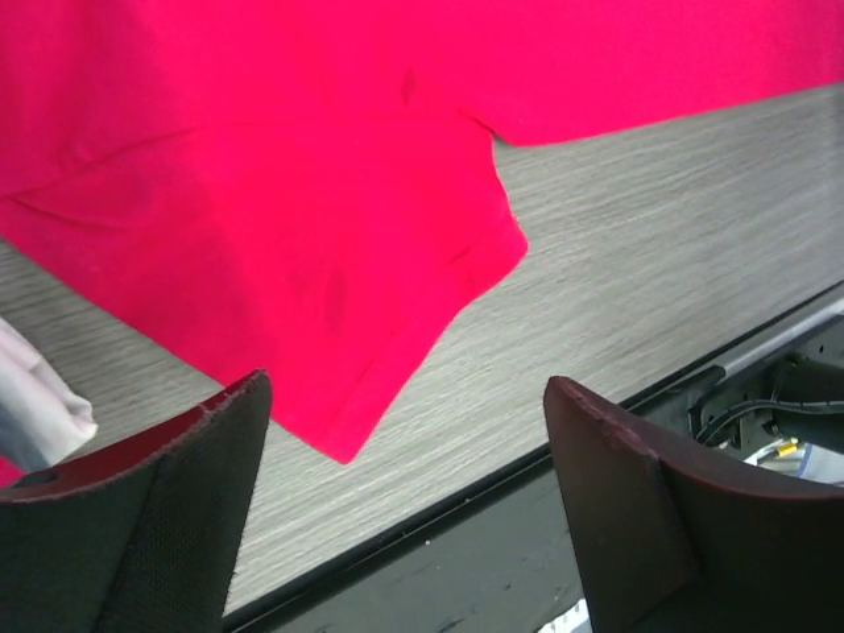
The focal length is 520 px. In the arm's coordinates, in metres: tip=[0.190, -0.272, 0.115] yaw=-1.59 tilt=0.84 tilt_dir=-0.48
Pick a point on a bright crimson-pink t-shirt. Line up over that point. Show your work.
Bright crimson-pink t-shirt: at (259, 178)
Going straight down, the gripper lands at: (314, 330)
Gap right in the picture ≈ -0.022 m
Gap up in the picture ≈ 0.067 m
Picture right, in the arm's axes = (cos(yaw), sin(yaw)) = (cos(-1.59), sin(-1.59)) = (-0.019, -1.000)
Picture up, in the arm's axes = (-sin(yaw), cos(yaw)) = (1.000, -0.019)
Move = gap right × picture right + gap up × picture up = -0.022 × (-0.019, -1.000) + 0.067 × (1.000, -0.019) = (0.067, 0.021) m
New position = tip + move = (0.190, -0.272) + (0.067, 0.021) = (0.257, -0.251) m
Distance to move = √(0.067² + 0.021²) = 0.070 m
Lined up before moving (within 0.02 m)? 0.070 ≥ 0.02, so no
